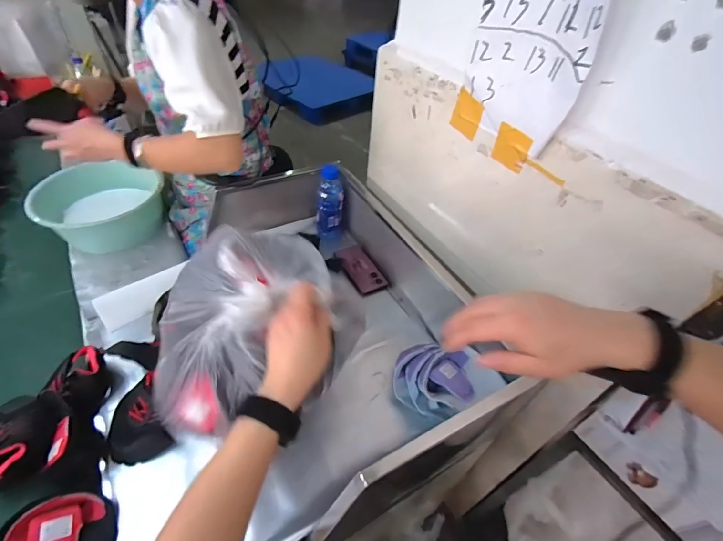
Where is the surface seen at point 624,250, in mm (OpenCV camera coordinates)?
(329, -25, 459)

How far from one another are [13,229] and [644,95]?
56.86 inches

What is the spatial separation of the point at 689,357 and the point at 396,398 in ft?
1.641

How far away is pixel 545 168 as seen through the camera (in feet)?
1.692

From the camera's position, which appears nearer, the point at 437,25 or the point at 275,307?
the point at 275,307

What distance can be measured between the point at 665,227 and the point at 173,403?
62.8 centimetres

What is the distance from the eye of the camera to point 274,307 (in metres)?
0.393

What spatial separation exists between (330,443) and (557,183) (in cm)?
56.2

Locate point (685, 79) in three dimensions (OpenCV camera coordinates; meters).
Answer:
(0.334, -0.197, 0.378)

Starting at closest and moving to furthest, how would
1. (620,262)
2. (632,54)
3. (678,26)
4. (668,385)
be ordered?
(668,385)
(678,26)
(632,54)
(620,262)

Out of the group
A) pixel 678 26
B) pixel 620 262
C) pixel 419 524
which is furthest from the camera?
pixel 419 524

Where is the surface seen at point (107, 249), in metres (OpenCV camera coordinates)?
(-0.656, -0.055, 0.946)

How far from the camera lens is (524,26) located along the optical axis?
48.1 cm

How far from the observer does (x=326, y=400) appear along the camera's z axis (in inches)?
27.44

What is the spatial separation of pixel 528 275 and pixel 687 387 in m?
0.346

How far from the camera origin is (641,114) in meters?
0.422

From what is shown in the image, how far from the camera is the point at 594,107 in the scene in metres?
0.460

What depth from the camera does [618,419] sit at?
0.560 metres

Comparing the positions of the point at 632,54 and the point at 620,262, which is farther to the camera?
the point at 620,262

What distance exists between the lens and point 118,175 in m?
1.000

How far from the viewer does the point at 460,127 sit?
0.622 m

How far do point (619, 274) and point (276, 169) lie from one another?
3.053ft
